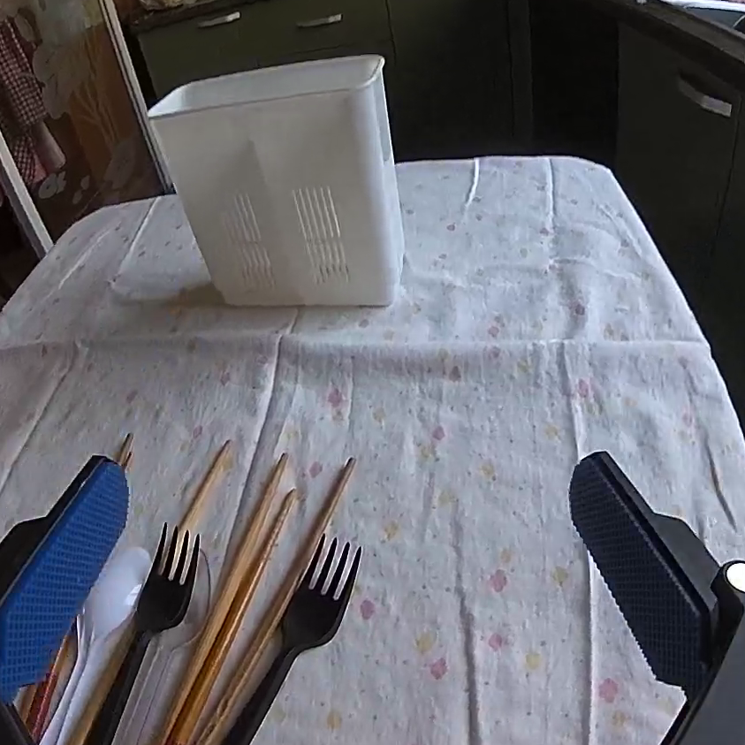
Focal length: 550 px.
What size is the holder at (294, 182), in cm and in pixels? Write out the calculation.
True span ≈ 16.7 cm
Edges: (263, 68), (291, 306)
Span in the image = √((291 - 263)² + (306 - 68)²) = 240 px
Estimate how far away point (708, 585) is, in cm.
6.1
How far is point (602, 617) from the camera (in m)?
0.193
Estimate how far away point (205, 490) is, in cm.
28.2
